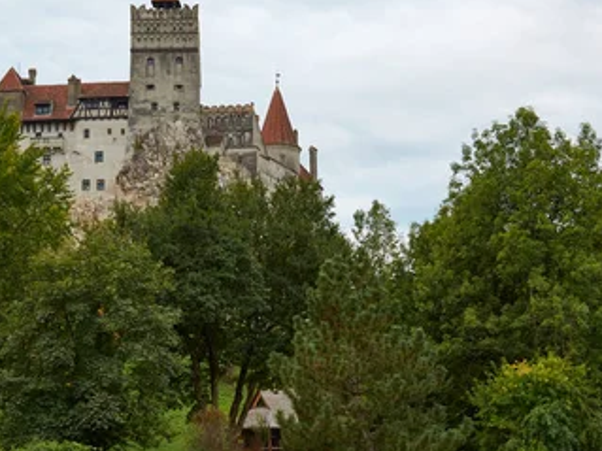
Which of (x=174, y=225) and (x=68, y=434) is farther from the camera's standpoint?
(x=174, y=225)

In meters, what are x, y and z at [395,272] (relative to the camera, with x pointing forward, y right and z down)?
(50.91, 3.94, 1.98)

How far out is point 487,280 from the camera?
147ft

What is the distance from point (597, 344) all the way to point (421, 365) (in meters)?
15.7

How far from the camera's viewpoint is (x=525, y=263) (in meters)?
43.2

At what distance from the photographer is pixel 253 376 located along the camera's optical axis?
52718 mm

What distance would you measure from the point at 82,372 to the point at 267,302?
43.5ft

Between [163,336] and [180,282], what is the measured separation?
8.66m

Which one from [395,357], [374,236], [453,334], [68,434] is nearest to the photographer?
[395,357]

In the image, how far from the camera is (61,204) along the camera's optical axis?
4946cm

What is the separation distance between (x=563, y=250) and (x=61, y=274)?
17492mm

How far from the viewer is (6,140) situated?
150 ft

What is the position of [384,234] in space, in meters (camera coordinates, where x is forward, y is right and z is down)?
(67.21, 4.58, 0.52)

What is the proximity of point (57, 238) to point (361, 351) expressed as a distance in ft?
67.9

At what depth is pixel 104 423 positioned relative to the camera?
37.2 meters

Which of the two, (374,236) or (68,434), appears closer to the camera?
(68,434)

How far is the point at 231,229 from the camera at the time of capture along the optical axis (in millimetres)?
49772

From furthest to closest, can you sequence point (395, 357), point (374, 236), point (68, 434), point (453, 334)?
point (374, 236), point (453, 334), point (68, 434), point (395, 357)

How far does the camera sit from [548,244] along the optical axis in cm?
4382

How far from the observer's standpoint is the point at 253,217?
54058 millimetres

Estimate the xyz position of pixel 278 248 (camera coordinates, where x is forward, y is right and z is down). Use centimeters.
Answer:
(5284, -99, 99)

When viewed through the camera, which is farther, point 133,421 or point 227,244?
point 227,244

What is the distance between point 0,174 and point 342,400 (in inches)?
825
